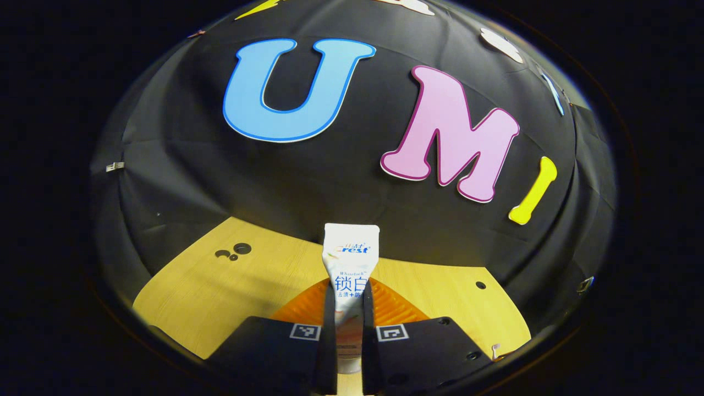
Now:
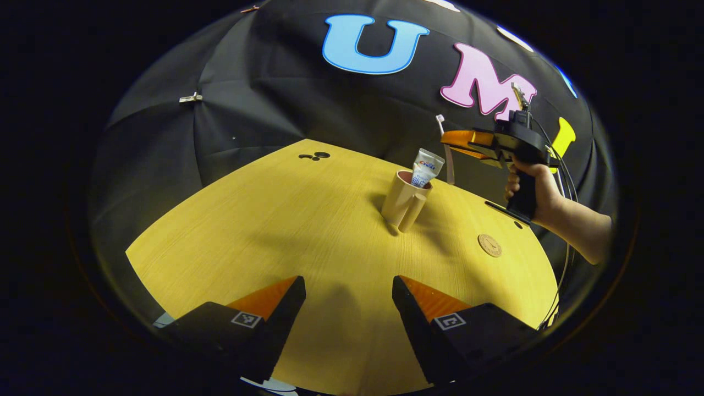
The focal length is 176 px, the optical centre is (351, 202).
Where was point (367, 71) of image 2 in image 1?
[276, 138]
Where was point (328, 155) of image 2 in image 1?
[249, 248]
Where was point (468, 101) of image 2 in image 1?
[422, 170]
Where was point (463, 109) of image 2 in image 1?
[413, 183]
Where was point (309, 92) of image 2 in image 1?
[221, 163]
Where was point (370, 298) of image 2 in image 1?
out of view
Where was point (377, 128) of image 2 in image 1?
[300, 211]
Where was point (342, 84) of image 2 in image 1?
[253, 155]
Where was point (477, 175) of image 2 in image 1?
[429, 252]
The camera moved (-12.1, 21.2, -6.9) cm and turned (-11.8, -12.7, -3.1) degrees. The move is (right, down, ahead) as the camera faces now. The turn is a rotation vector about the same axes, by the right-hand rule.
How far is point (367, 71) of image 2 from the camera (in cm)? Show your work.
Match in image 1: (276, 138)
Lens distortion: too large to triangulate
Depth: about 38.8 cm
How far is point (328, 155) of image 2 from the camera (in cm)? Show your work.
Match in image 1: (249, 248)
Lens distortion: too large to triangulate
Depth: about 55.2 cm
